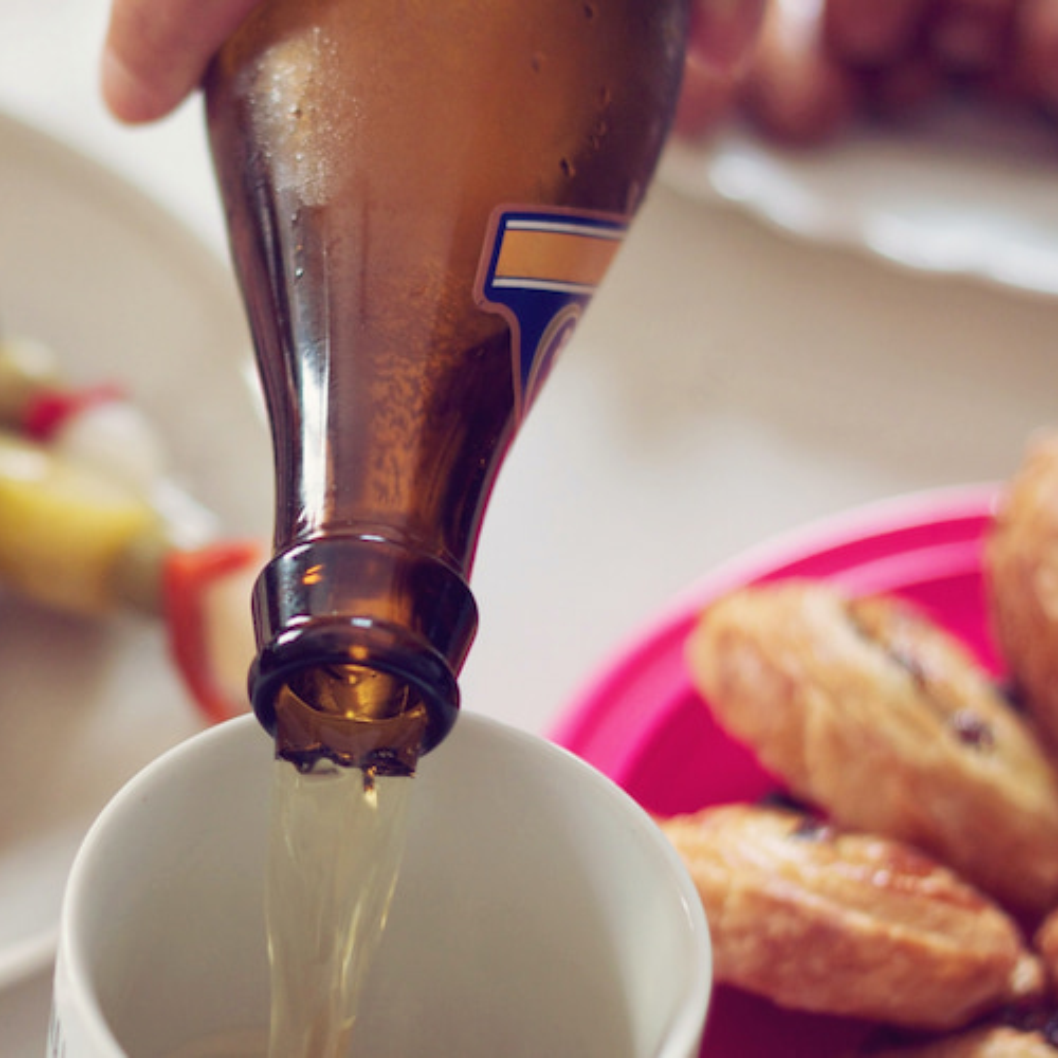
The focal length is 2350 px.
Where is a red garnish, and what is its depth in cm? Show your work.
Pixel: (195, 618)
Edges: (204, 546), (208, 722)
Apparent size = √((208 − 204)² + (722 − 546)²) = 176 px
Real size ≈ 3.5 cm
Depth = focal length × real size ÷ apparent size = 2350 × 3.5 ÷ 176 = 46.7 cm
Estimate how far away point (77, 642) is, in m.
0.494
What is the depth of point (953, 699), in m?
0.397
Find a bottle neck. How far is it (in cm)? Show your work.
Pixel: (358, 650)
Edges: (348, 764), (369, 536)
Apparent size = √((369 − 348)² + (764 − 536)²) = 229 px
Real size ≈ 2.7 cm
Depth = focal length × real size ÷ apparent size = 2350 × 2.7 ÷ 229 = 27.7 cm
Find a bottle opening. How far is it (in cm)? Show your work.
Pixel: (350, 720)
Edges: (274, 712), (428, 731)
Apparent size = √((428 − 274)² + (731 − 712)²) = 155 px
Real size ≈ 1.9 cm
Depth = focal length × real size ÷ apparent size = 2350 × 1.9 ÷ 155 = 28.8 cm
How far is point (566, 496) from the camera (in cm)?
50.7
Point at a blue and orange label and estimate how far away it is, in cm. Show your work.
Pixel: (544, 282)
Edges: (519, 413), (561, 212)
Apparent size = √((561 − 519)² + (413 − 212)²) = 205 px
Real size ≈ 2.9 cm
Depth = focal length × real size ÷ apparent size = 2350 × 2.9 ÷ 205 = 33.2 cm
